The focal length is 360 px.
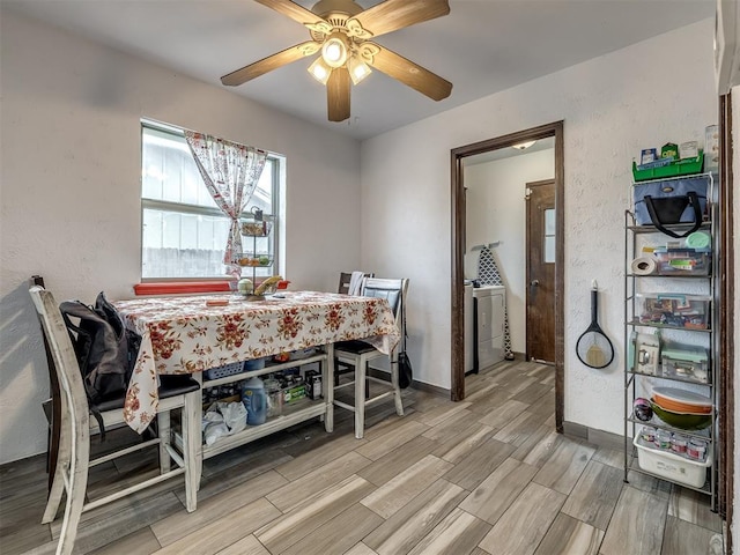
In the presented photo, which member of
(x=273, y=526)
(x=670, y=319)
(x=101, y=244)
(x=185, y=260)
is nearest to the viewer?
(x=273, y=526)

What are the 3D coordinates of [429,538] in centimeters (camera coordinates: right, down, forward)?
(26, 112, 153)

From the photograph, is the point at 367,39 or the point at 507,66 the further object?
the point at 507,66

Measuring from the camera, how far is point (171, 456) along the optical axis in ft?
6.10

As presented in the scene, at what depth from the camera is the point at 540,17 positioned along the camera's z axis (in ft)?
6.44

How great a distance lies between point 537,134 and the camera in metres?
2.60

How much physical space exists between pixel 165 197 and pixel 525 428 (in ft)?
10.2

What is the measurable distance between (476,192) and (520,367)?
7.32 feet

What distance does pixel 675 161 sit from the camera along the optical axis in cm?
188

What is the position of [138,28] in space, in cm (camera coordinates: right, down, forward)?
(-135, -145, 208)

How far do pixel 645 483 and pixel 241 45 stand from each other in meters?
3.43

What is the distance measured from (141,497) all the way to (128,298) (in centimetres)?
123

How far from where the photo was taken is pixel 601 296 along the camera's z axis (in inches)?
91.4

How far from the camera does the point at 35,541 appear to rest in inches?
59.1

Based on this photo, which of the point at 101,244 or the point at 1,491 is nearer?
the point at 1,491

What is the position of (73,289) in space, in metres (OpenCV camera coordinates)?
(-1.81, 0.07, 2.17)

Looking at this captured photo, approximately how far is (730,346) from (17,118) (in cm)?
369

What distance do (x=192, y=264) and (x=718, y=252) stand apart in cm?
326

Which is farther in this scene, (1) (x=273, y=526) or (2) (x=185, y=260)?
(2) (x=185, y=260)

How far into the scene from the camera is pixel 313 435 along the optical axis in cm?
244

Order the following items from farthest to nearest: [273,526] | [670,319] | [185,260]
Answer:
[185,260] > [670,319] > [273,526]

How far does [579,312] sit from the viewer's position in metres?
2.42

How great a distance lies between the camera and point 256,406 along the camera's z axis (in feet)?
6.95
